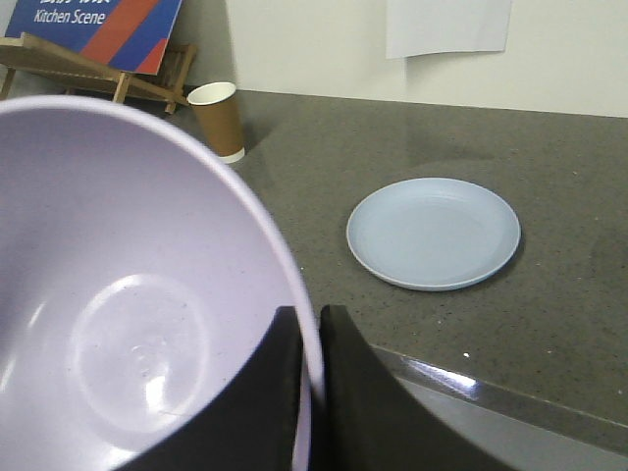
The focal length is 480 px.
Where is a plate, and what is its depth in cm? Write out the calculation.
Pixel: (426, 235)
Edge pixels: (346, 234), (520, 234)
Size in pixels = 520 − 346 = 174 px
Physical size ≈ 22.6 cm
Depth = focal length × physical size / size in pixels = 480 × 22.6 / 174 = 62.3 cm
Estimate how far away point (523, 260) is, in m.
0.630
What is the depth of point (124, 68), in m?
1.020
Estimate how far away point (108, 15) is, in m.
1.076
